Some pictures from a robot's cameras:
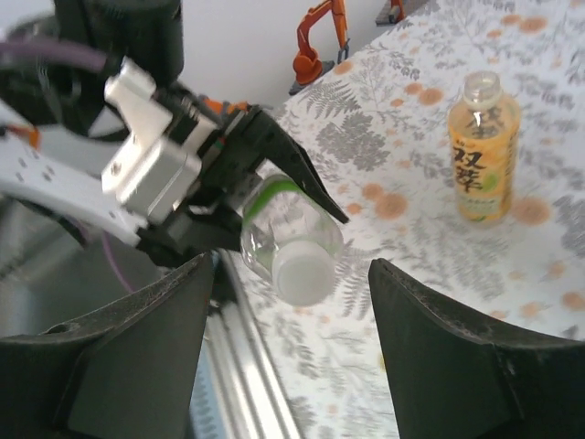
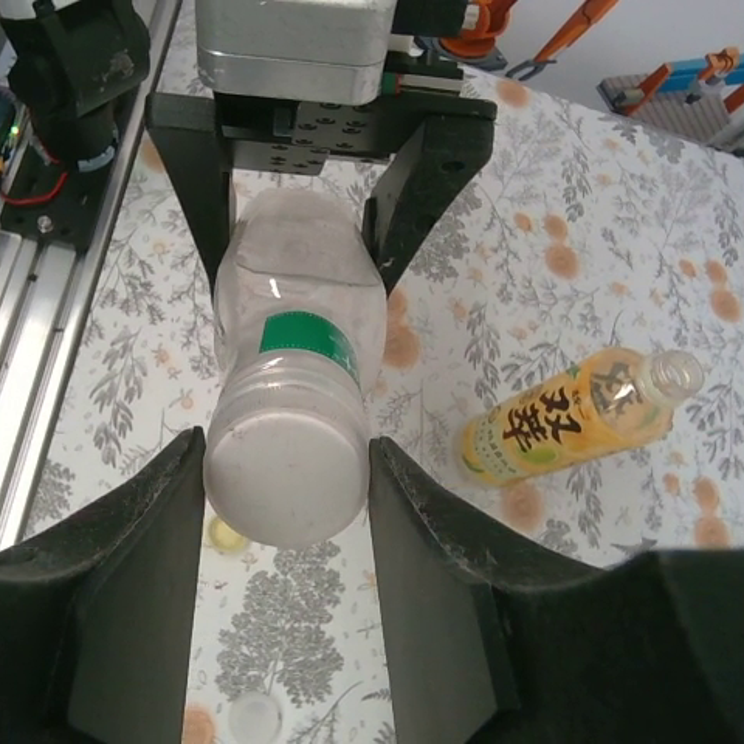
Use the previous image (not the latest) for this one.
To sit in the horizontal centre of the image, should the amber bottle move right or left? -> left
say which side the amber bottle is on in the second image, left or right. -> right
